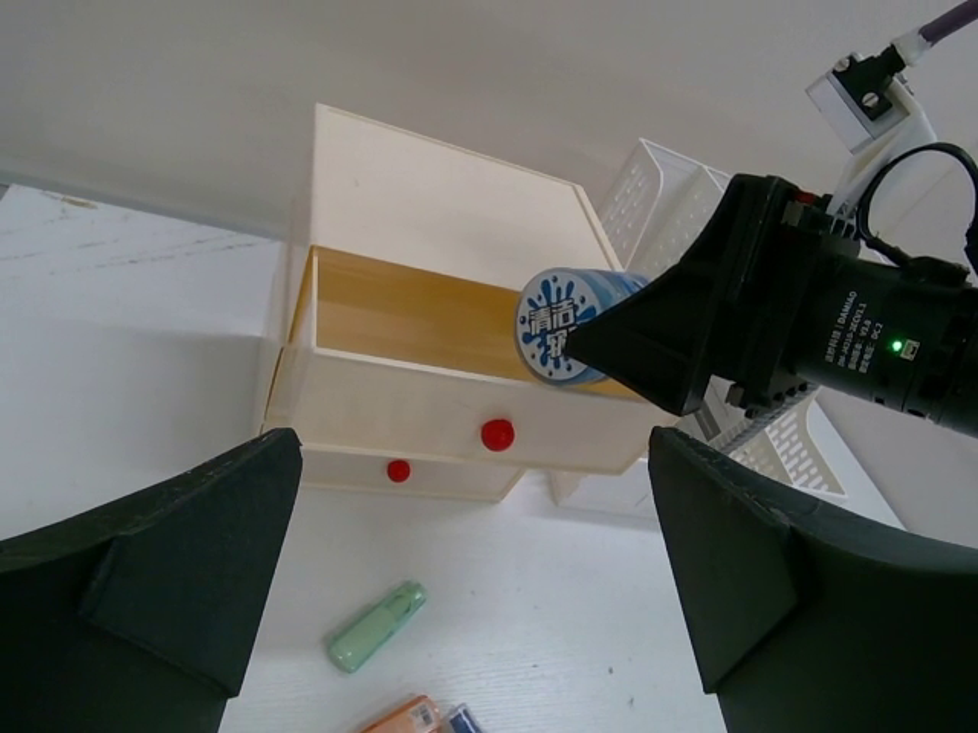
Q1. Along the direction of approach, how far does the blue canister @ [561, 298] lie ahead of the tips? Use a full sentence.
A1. Along the tool axis, the blue canister @ [561, 298] sits beyond the tool tip by 5.8 inches.

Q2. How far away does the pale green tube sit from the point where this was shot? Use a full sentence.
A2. Relative to the camera, the pale green tube sits at a depth of 16.2 inches.

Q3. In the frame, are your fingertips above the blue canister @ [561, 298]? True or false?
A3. False.

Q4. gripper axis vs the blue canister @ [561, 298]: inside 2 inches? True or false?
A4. false

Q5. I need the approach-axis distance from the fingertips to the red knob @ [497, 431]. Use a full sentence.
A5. Along the gripper's pointing direction, the red knob @ [497, 431] lies ahead of the fingertips by 4.1 inches.

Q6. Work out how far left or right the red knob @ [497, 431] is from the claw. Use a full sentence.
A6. The TCP must translate sideways to align with the red knob @ [497, 431], by 0.3 inches right.

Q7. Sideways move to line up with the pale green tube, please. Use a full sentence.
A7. The left/right displacement of the pale green tube relative to the tool tip is 3.5 inches left.

